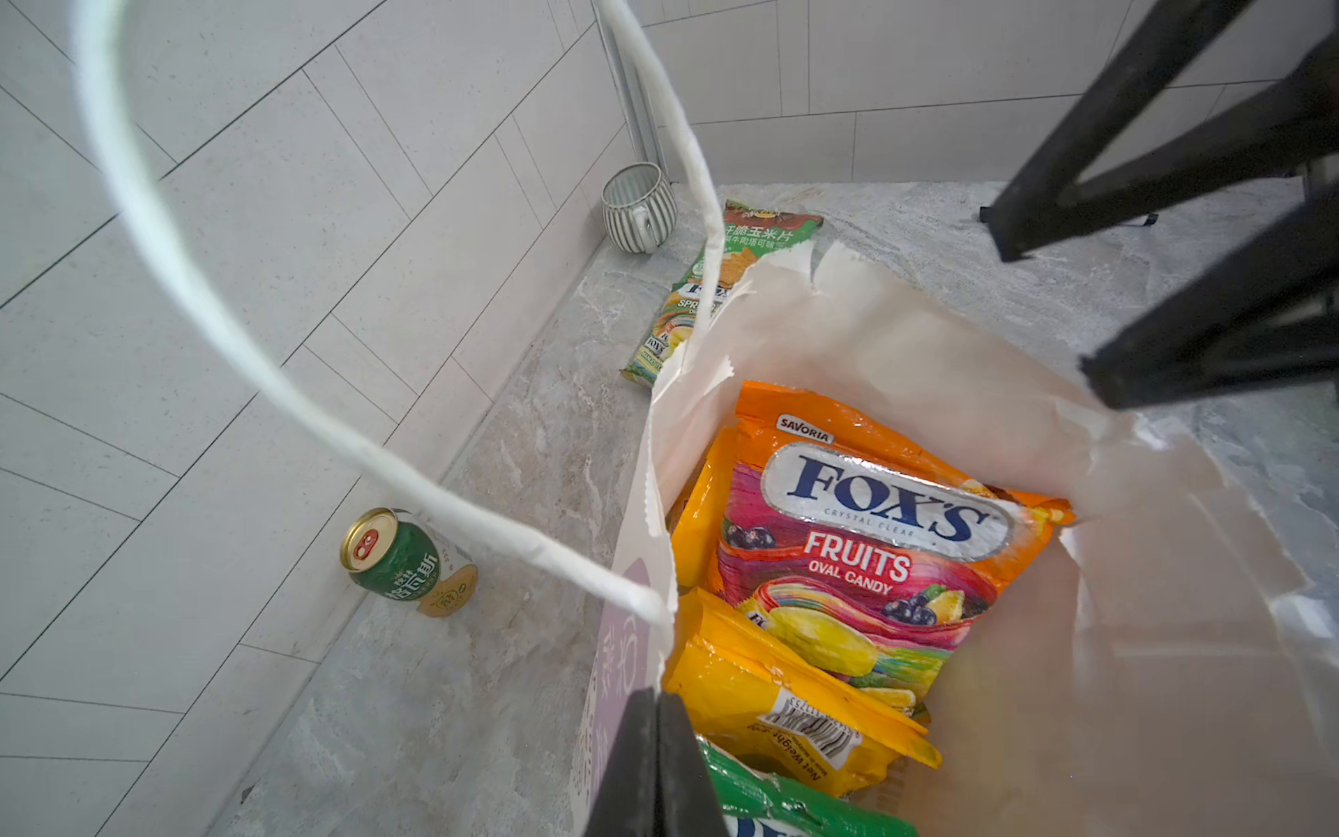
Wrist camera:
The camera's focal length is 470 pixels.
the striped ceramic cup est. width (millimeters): 97
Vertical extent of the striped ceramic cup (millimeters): 70
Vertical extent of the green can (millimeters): 116
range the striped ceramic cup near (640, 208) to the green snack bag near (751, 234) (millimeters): 150
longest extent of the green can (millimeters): 120
